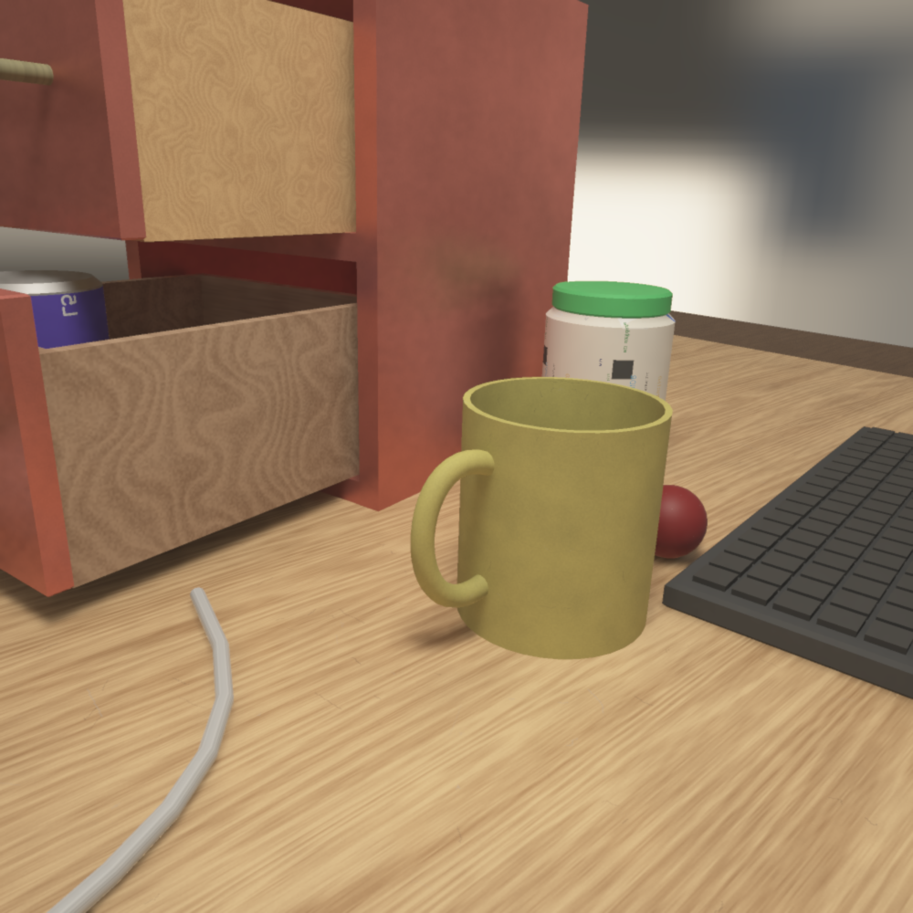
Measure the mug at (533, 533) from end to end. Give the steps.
Physical span ≈ 13.3 cm
Edges: (518, 653), (553, 377)
Span in the image = √((553 - 518)² + (653 - 377)²) = 278 px
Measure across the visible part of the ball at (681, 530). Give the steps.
Physical span ≈ 3.6 cm
Edges: (678, 556), (687, 488)
Span in the image = √((687 - 678)² + (556 - 488)²) = 69 px
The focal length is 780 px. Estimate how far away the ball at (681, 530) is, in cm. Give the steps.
Depth = focal length · physical span / span in the image = 780 · 3.6 / 69 = 40.7 cm
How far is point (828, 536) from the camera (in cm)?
42.1
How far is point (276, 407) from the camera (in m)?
0.422
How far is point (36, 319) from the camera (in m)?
0.365
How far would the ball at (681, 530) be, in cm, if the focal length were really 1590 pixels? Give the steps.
Depth = focal length · physical span / span in the image = 1590 · 3.6 / 69 = 83.0 cm
